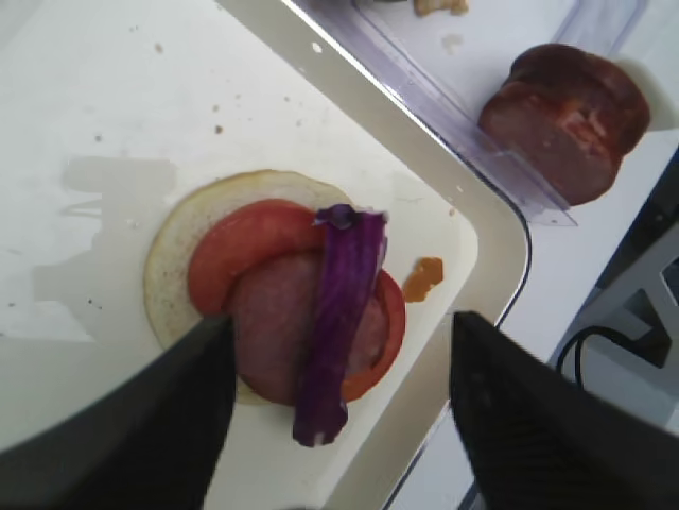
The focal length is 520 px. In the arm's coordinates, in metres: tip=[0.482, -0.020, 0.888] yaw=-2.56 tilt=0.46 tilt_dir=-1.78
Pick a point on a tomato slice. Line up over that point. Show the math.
Tomato slice: at (267, 228)
Where the gripper would land: (280, 300)
Error right in the image ≈ -0.003 m
Error up in the image ≈ 0.025 m
Image right, in the arm's axes = (cos(yaw), sin(yaw)) = (cos(-2.56), sin(-2.56)) = (-0.836, -0.549)
Image up, in the arm's axes = (-sin(yaw), cos(yaw)) = (0.549, -0.836)
Move = error right · image right + error up · image up = -0.003 · (-0.836, -0.549) + 0.025 · (0.549, -0.836) = (0.016, -0.019) m
Goal = tip + move = (0.482, -0.020) + (0.016, -0.019) = (0.498, -0.039) m
Length of the move = √(0.016² + (-0.019)²) = 0.025 m
Lined up already (within 0.02 m)? 0.025 ≥ 0.02, so no
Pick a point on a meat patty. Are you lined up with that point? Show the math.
Meat patty: at (272, 300)
Where the gripper would land: (280, 300)
Error right in the image ≈ -0.003 m
Error up in the image ≈ 0.001 m
Image right, in the arm's axes = (cos(yaw), sin(yaw)) = (cos(-2.56), sin(-2.56)) = (-0.836, -0.549)
Image up, in the arm's axes = (-sin(yaw), cos(yaw)) = (0.549, -0.836)
Move = error right · image right + error up · image up = -0.003 · (-0.836, -0.549) + 0.001 · (0.549, -0.836) = (0.003, 0.001) m
Goal = tip + move = (0.482, -0.020) + (0.003, 0.001) = (0.485, -0.019) m
Length of the move = √(0.003² + 0.001²) = 0.003 m
Lined up (within 0.02 m)? 0.003 < 0.02, so yes
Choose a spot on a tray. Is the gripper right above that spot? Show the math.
Tray: at (109, 119)
Where the gripper would land: (280, 300)
Error right in the image ≈ -0.055 m
Error up in the image ≈ 0.064 m
Image right, in the arm's axes = (cos(yaw), sin(yaw)) = (cos(-2.56), sin(-2.56)) = (-0.836, -0.549)
Image up, in the arm's axes = (-sin(yaw), cos(yaw)) = (0.549, -0.836)
Move = error right · image right + error up · image up = -0.055 · (-0.836, -0.549) + 0.064 · (0.549, -0.836) = (0.081, -0.023) m
Goal = tip + move = (0.482, -0.020) + (0.081, -0.023) = (0.563, -0.043) m
Length of the move = √(0.081² + (-0.023)²) = 0.084 m
Lined up (within 0.02 m)? 0.084 ≥ 0.02, so no
